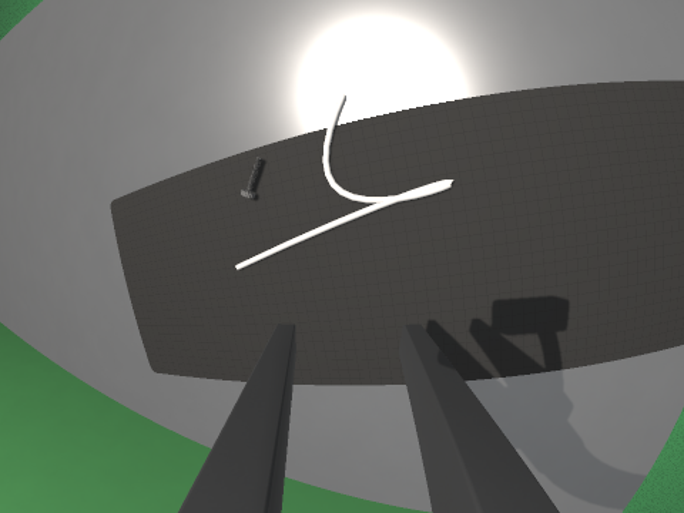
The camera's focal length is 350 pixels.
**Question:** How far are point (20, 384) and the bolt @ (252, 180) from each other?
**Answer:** 0.961 m.

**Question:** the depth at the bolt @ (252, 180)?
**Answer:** 0.324 m.

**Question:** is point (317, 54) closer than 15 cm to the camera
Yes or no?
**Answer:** No.

